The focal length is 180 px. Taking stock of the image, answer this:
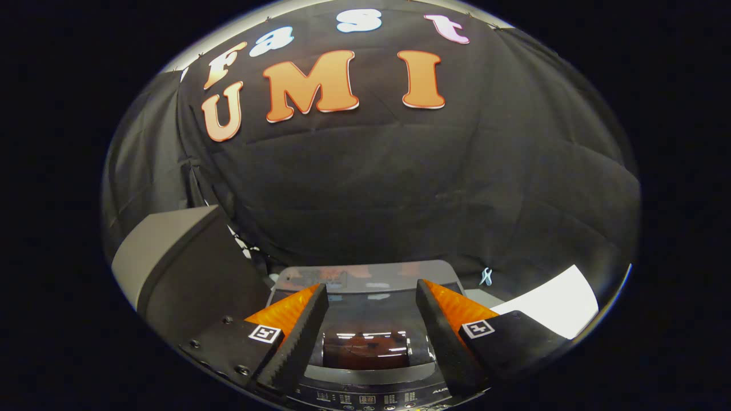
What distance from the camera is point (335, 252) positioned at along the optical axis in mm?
1002

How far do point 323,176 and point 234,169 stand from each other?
512 millimetres

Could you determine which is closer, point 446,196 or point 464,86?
point 464,86

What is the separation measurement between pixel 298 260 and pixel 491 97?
150.4cm

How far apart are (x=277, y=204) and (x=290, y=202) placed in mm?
80

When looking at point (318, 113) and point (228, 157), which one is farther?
point (228, 157)

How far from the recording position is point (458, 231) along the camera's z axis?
0.881m

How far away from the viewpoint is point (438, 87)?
51.3 centimetres

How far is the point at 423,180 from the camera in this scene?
0.731 meters

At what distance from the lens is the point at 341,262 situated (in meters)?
1.055

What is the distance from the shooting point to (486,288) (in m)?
0.995

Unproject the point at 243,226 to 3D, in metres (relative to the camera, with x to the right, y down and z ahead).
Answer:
(-0.847, 0.139, 1.007)

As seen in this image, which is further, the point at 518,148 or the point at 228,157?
the point at 228,157

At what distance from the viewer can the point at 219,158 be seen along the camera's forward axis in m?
0.689

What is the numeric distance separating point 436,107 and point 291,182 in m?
0.705

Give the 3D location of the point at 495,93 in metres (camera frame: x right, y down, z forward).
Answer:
(0.543, -0.571, 0.483)

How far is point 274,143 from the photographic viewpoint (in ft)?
2.148
